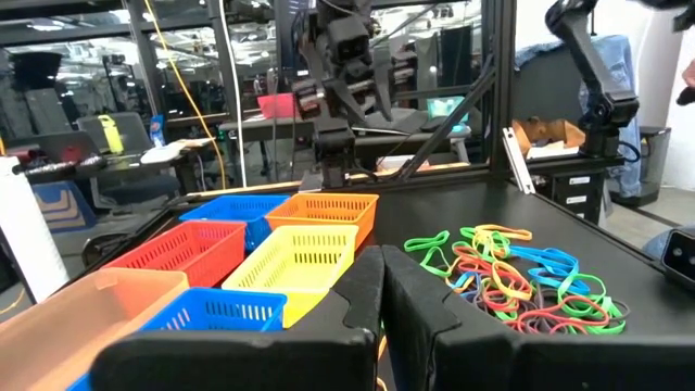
Q1. Hooking the tan-orange plastic basket at (57, 336) and towing it rightward across the picture would take it which way, toward the centre or away from the centre?
A1. toward the centre

Q2. If this photo were rotated a quarter turn clockwise, which part would the tan-orange plastic basket at (57, 336) end up in, bottom or top?
A2. top

